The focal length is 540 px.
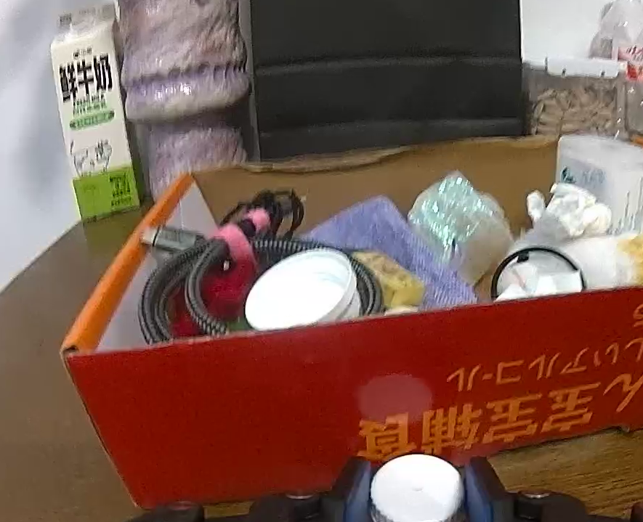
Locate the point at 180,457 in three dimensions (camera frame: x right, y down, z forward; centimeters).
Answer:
(-4.9, 6.3, 16.9)

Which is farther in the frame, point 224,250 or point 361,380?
point 224,250

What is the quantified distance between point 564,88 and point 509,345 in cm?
42.5

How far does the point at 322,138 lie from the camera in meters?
0.519

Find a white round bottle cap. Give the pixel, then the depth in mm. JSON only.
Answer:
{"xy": [417, 498], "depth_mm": 128}

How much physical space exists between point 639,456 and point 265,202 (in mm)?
189

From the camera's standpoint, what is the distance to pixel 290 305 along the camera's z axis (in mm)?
189

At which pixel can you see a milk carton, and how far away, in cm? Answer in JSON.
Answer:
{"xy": [90, 120], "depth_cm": 54.1}

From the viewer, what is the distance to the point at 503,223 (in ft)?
0.966

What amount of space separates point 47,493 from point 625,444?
0.241 m

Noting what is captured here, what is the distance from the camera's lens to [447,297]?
0.265m

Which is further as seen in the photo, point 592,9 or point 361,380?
point 592,9

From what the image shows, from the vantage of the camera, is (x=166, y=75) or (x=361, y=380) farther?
(x=166, y=75)

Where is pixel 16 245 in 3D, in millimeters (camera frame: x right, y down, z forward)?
(-455, -37, 715)

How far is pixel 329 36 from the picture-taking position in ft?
1.596

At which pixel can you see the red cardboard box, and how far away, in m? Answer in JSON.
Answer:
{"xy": [279, 396], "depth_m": 0.159}

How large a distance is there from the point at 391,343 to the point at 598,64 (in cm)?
45.6

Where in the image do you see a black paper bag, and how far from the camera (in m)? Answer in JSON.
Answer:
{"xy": [384, 8], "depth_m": 0.472}

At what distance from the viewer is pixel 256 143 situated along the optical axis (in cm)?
58.4

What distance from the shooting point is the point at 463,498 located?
0.413 feet

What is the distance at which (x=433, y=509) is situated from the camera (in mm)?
124
